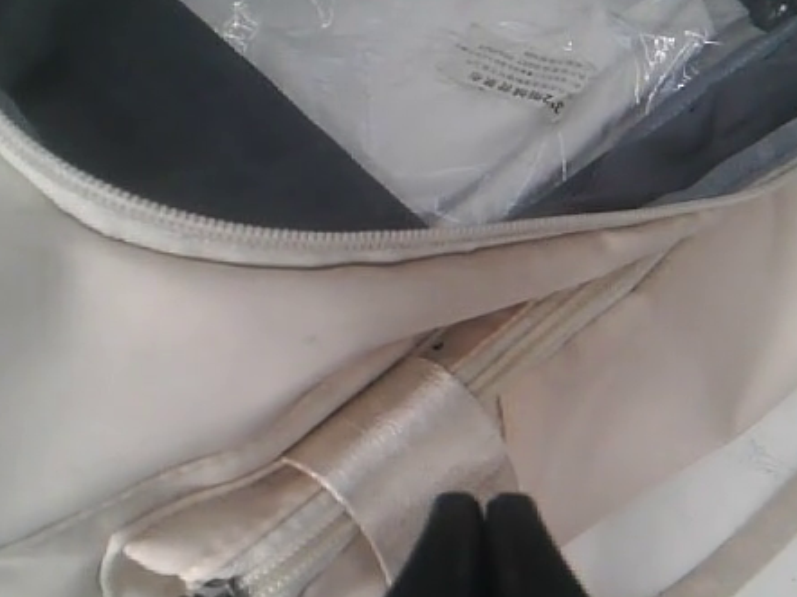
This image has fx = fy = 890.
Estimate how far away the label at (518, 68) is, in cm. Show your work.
True span ≈ 5.4 cm
Endpoints: (455, 45), (580, 91)
Span in the image = √((580 - 455)² + (91 - 45)²) = 133 px
Distance from the camera = focal length × true span / span in the image = 890 × 5.4 / 133 = 36.1 cm
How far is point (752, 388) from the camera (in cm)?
33.6
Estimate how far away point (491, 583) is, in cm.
9.2
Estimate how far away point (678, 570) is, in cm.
32.4
